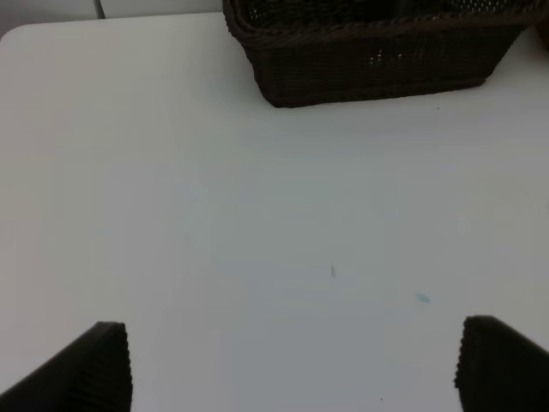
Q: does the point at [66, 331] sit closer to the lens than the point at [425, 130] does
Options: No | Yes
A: Yes
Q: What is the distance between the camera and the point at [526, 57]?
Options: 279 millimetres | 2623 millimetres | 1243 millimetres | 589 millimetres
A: 589 millimetres
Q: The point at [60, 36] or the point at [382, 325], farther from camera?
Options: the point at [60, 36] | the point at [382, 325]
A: the point at [60, 36]
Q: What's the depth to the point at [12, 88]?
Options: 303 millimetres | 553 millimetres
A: 553 millimetres
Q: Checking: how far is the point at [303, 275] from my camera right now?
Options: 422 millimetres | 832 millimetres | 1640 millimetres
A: 422 millimetres
